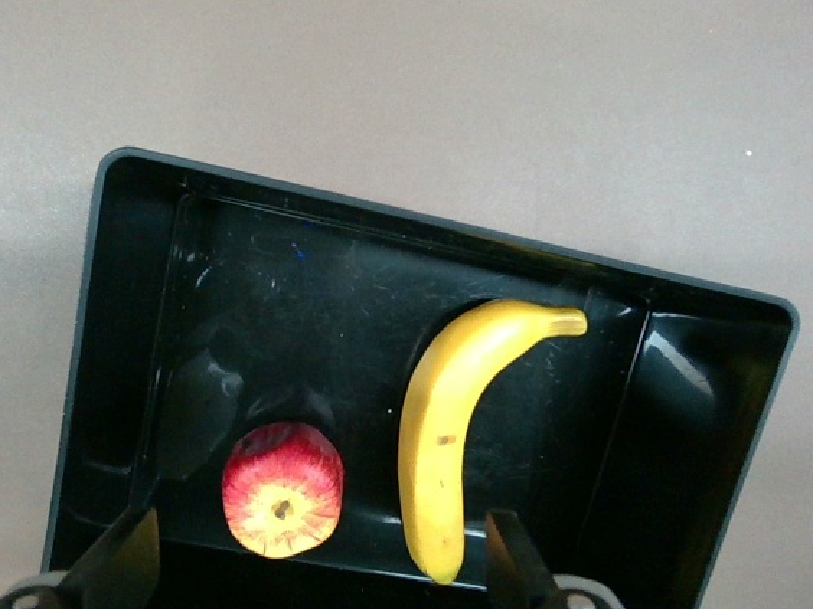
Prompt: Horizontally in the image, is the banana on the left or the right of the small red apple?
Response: right

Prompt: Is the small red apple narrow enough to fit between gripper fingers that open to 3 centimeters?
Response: no

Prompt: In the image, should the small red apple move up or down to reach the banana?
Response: up

